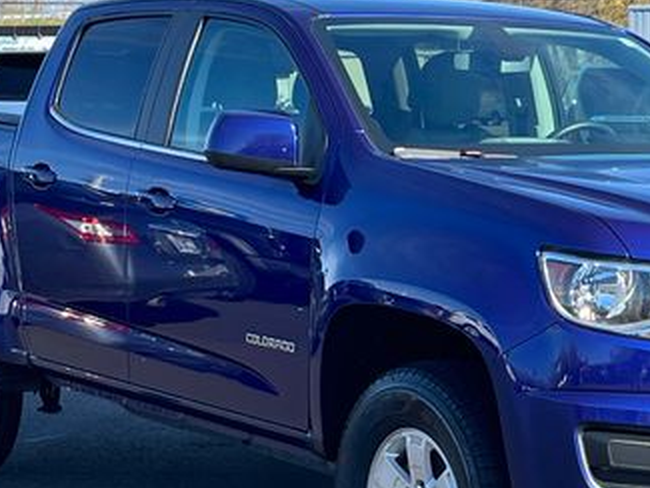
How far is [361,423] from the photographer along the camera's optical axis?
16.1 feet

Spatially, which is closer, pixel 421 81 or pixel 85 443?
pixel 421 81

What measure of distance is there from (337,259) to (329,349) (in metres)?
0.29

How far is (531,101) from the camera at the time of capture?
5715 mm

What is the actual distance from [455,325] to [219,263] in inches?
46.5

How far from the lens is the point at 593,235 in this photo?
428cm

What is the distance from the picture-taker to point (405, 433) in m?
4.80

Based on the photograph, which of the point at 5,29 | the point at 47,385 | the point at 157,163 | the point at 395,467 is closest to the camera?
the point at 395,467

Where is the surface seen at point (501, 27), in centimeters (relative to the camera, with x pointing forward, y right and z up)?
(598, 63, 78)

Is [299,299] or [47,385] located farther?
[47,385]

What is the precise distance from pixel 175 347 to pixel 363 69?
115cm

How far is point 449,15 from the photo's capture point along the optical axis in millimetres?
6033

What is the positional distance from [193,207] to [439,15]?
3.83ft

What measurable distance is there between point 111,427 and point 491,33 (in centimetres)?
353

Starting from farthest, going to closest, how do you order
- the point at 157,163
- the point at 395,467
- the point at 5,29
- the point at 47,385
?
the point at 5,29, the point at 47,385, the point at 157,163, the point at 395,467

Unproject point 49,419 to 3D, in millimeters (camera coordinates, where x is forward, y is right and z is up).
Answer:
(8768, -1428, -909)

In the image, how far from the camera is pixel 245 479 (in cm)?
732

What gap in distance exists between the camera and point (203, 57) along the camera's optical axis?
19.8ft

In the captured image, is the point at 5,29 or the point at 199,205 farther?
the point at 5,29

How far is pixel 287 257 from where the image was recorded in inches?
205

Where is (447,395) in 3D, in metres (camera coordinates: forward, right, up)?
(4.61, 0.34, -0.42)

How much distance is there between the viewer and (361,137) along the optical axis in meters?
5.14

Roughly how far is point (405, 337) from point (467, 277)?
22.6 inches
